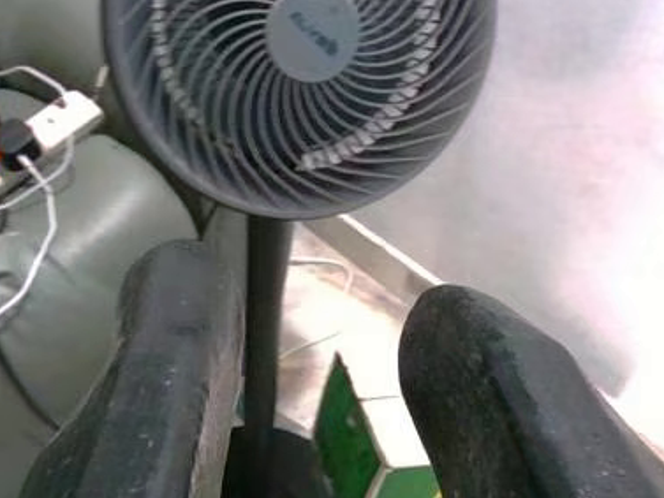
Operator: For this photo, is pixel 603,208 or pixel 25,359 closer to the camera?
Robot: pixel 25,359
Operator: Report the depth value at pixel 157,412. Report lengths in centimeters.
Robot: approx. 6.1 cm
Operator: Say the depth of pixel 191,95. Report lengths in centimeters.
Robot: approx. 45.1 cm
